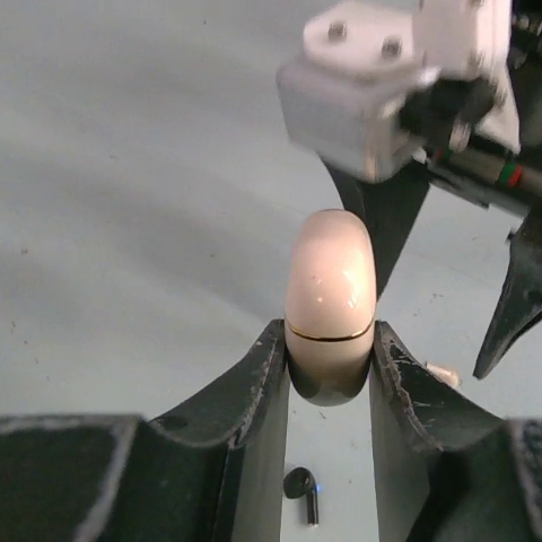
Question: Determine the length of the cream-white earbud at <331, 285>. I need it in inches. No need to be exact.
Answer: The longest visible dimension of the cream-white earbud at <331, 285> is 2 inches.

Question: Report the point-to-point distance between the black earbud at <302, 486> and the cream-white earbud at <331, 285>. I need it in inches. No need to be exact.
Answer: The segment joining the black earbud at <302, 486> and the cream-white earbud at <331, 285> has a length of 8 inches.

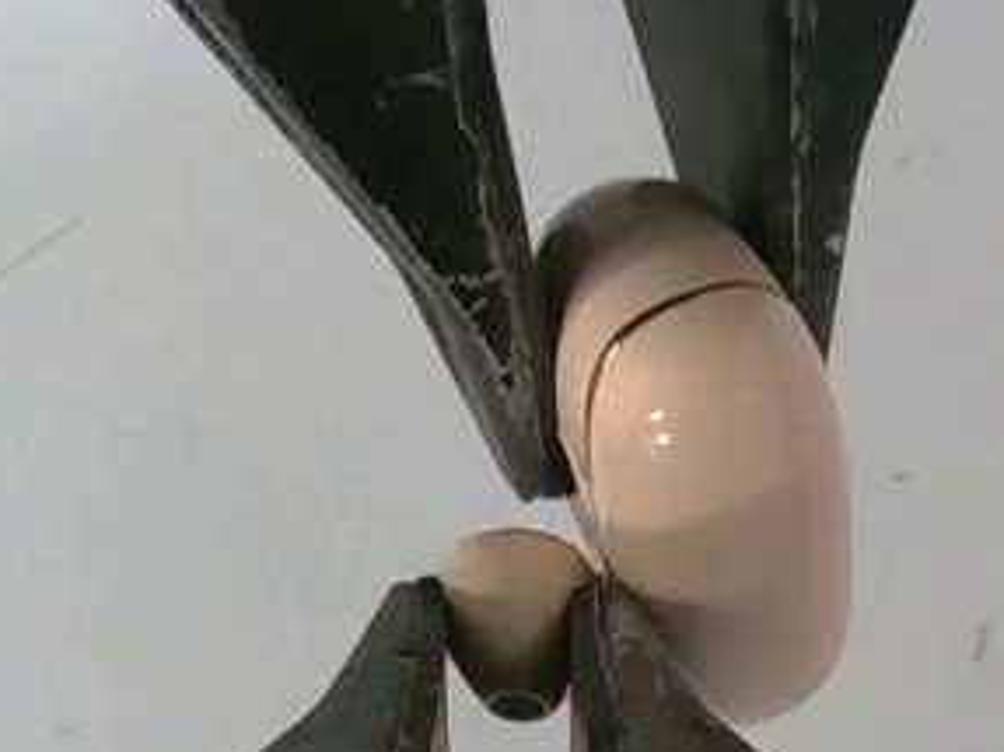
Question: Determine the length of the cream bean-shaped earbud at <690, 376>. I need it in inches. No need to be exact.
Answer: The longest visible dimension of the cream bean-shaped earbud at <690, 376> is 2 inches.

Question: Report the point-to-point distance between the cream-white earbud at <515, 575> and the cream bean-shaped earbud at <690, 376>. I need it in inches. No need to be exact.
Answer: The segment joining the cream-white earbud at <515, 575> and the cream bean-shaped earbud at <690, 376> has a length of 1 inch.

